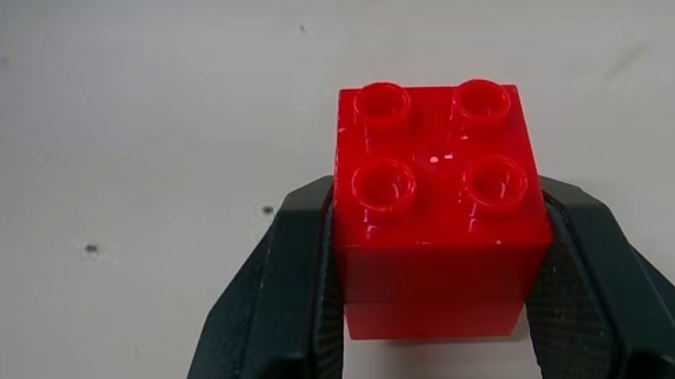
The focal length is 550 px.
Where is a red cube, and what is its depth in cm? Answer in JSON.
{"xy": [434, 200], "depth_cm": 7.7}
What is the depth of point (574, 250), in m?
0.070
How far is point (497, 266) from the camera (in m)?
0.078
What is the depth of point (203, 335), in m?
0.063
